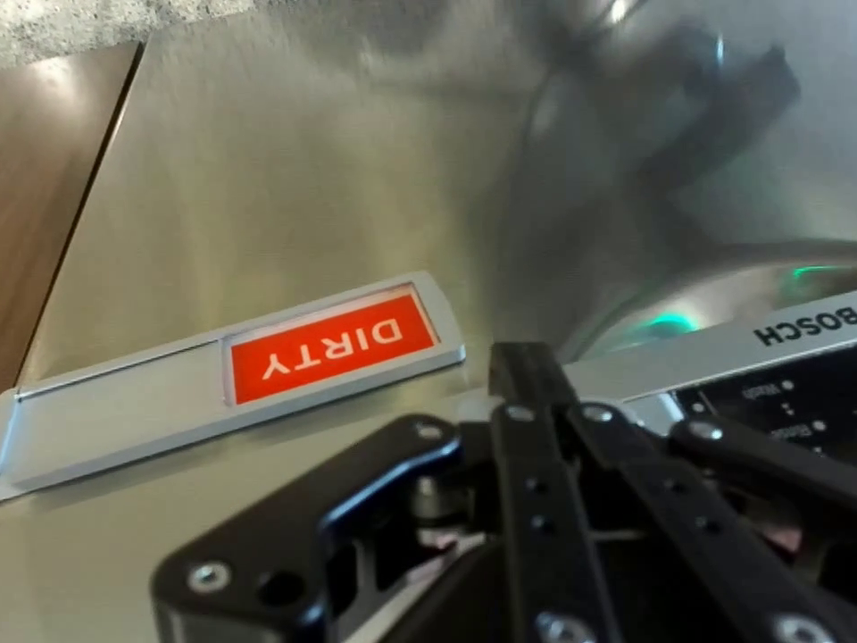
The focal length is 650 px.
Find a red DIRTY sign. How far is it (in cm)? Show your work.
Pixel: (285, 360)
Edges: (232, 376), (425, 318)
Size in pixels = sqrt((425 - 232)**2 + (376 - 318)**2) = 202 px
Actual size ~ 7.4 cm
Distance from the camera = focal length * actual size / size in pixels = 650 * 7.4 / 202 = 23.8 cm
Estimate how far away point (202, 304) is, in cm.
29.0
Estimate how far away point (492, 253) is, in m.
0.280
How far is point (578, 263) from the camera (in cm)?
26.6
